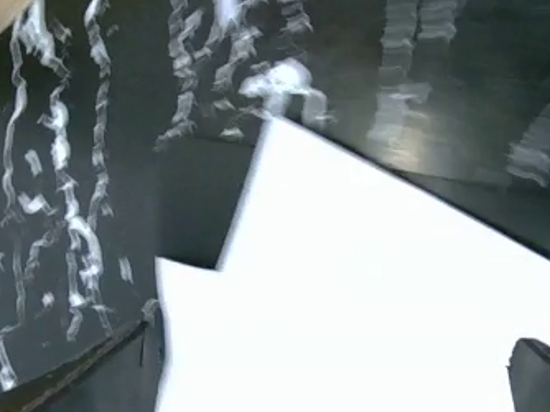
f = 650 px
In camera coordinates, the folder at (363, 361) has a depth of 23.7 cm.
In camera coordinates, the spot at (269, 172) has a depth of 24.7 cm.
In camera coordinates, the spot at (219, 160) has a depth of 26.0 cm.
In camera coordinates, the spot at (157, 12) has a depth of 26.4 cm.
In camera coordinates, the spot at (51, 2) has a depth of 29.3 cm.
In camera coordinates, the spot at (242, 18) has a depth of 24.4 cm.
